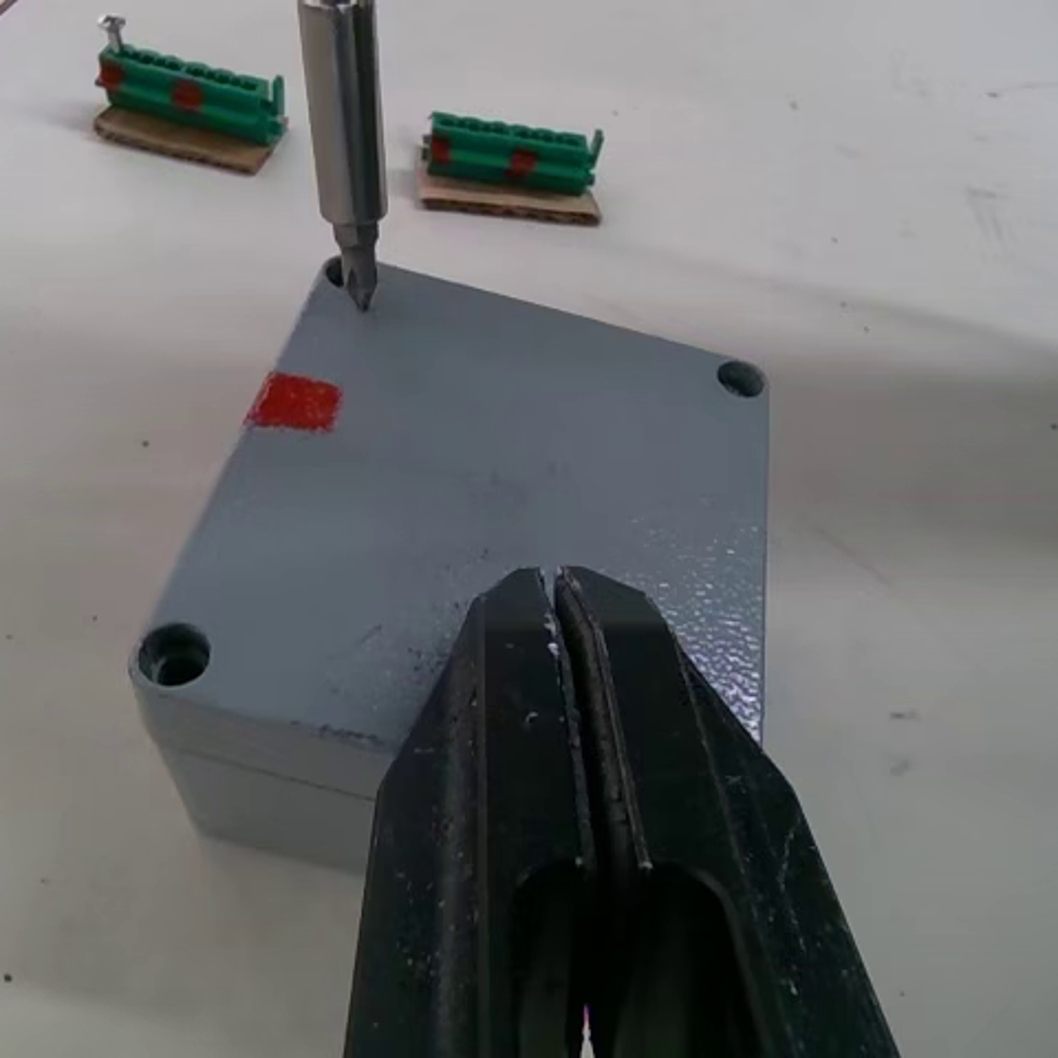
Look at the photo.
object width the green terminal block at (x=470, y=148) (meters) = 0.016
